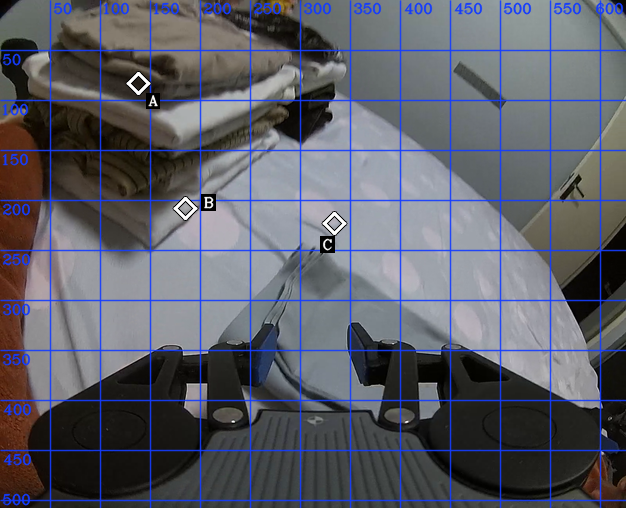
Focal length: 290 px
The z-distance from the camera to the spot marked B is 26.4 cm.
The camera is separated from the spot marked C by 39.7 cm.
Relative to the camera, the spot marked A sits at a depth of 16.1 cm.
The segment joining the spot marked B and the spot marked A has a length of 13.3 cm.
